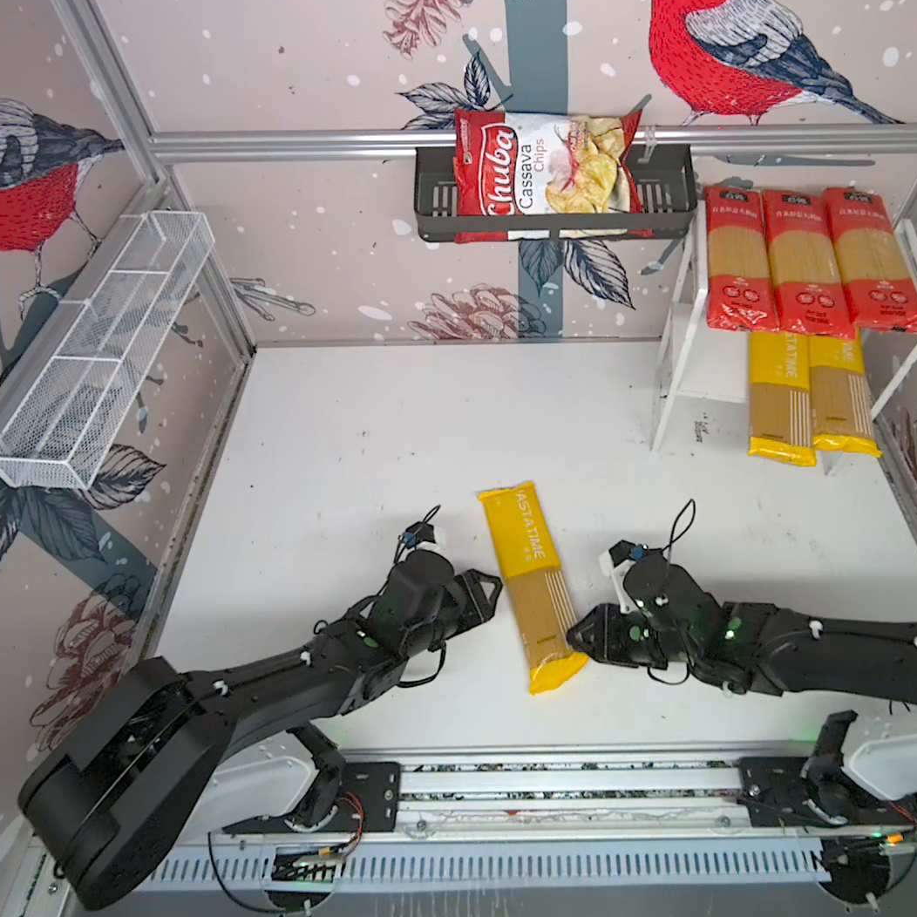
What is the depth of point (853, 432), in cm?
86.3
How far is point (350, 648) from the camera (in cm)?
63.2
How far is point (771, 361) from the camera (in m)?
0.958
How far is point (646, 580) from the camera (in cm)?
67.6
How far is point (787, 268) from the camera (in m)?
0.827
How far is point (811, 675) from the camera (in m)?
0.565
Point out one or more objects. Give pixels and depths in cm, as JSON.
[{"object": "red cassava chips bag", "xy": [569, 164], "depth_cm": 88.6}]
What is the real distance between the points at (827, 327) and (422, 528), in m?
0.560
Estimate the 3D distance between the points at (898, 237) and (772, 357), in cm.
23.1
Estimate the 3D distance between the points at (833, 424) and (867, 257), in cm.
22.8
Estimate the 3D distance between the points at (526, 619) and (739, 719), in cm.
29.7
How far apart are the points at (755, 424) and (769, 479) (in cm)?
19.2
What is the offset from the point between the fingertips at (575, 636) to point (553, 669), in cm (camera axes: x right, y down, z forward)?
-2.9, 3.8, -1.0
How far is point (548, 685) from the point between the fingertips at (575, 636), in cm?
7.0
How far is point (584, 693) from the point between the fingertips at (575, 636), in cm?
7.2
